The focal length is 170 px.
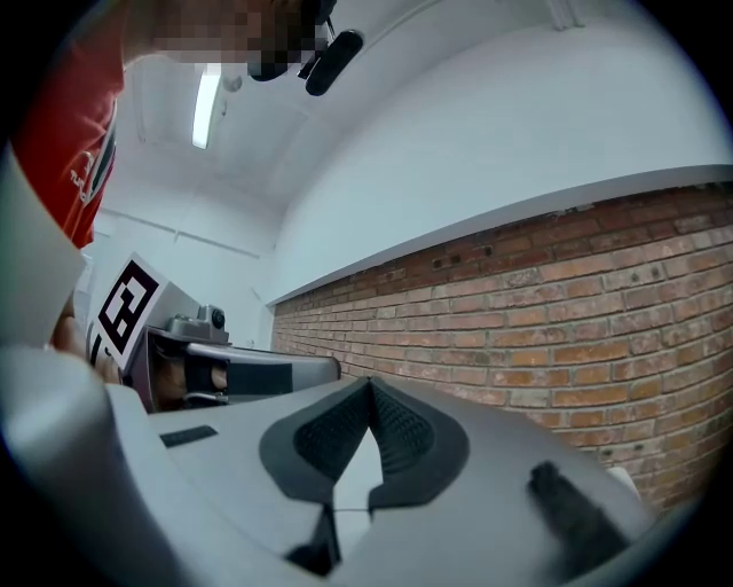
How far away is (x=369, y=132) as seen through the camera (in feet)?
3.827

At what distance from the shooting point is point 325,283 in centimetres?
119.6

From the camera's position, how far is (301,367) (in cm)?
10.4

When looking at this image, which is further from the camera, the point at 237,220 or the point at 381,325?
the point at 237,220

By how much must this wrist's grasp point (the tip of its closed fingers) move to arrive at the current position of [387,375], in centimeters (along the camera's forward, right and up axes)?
(60.7, 8.0, -30.9)

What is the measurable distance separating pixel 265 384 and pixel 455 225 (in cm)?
59.8

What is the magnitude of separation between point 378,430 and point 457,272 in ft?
2.034

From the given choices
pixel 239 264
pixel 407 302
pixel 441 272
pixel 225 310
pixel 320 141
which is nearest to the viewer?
pixel 441 272

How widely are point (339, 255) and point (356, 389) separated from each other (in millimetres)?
921

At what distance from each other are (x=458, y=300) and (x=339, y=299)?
75.6 centimetres

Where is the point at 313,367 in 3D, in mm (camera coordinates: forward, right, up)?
(109, -39, -51)

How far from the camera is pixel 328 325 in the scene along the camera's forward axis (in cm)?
116.0

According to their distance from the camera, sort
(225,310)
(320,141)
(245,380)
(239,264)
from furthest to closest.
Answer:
(239,264) → (225,310) → (320,141) → (245,380)

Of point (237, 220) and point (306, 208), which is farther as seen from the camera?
point (237, 220)

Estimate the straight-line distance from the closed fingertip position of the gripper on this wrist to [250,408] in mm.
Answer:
67

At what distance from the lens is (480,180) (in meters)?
0.450

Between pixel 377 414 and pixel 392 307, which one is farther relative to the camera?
pixel 392 307

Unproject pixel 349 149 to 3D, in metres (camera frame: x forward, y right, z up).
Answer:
(1.349, -0.198, 1.345)

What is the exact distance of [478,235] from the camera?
1.855 ft

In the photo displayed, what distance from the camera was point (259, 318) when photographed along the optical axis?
217.3 centimetres

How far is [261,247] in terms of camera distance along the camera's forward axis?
2.380 metres

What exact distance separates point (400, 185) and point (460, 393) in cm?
88.1

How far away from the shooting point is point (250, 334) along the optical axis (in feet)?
6.812

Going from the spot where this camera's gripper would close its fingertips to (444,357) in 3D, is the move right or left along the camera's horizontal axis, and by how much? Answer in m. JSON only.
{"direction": "right", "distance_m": 0.267}

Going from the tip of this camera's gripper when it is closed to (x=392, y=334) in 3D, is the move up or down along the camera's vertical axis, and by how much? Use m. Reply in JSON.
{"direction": "down", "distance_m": 0.131}

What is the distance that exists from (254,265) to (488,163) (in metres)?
2.820

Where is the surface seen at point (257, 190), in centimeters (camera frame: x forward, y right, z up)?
(234.0, -190.0, 170.3)
